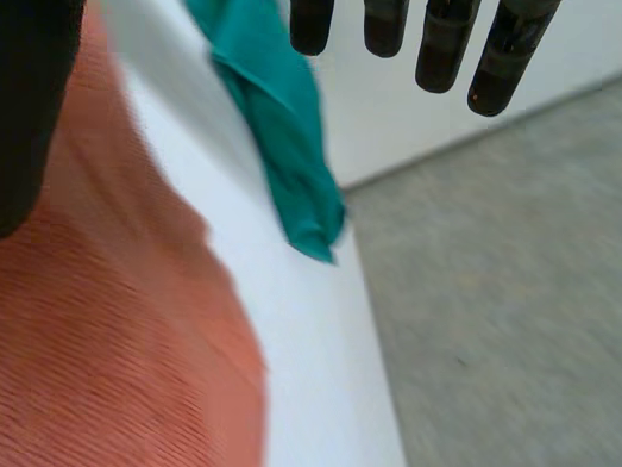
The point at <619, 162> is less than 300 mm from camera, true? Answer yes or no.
No.
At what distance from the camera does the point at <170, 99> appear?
331 mm.
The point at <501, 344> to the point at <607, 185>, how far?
272 mm.
